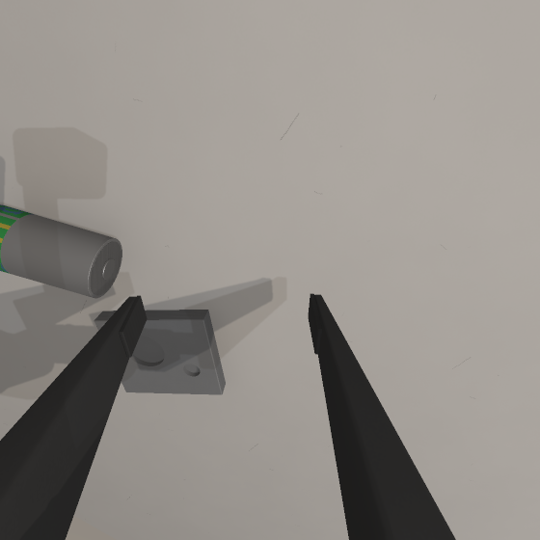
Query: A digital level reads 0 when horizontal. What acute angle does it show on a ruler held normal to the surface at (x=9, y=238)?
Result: approx. 50°
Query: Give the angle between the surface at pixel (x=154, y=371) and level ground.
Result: approx. 0°
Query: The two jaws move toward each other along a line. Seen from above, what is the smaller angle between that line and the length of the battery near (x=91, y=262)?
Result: approx. 15°
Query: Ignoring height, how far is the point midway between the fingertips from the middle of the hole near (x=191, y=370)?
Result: approx. 3 inches
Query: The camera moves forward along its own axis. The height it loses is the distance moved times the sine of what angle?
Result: approx. 60°
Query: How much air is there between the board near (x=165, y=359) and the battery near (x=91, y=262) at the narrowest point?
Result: approx. 1 inch
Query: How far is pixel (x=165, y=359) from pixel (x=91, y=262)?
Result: approx. 3 inches
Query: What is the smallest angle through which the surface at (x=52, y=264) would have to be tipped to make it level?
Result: approx. 18°
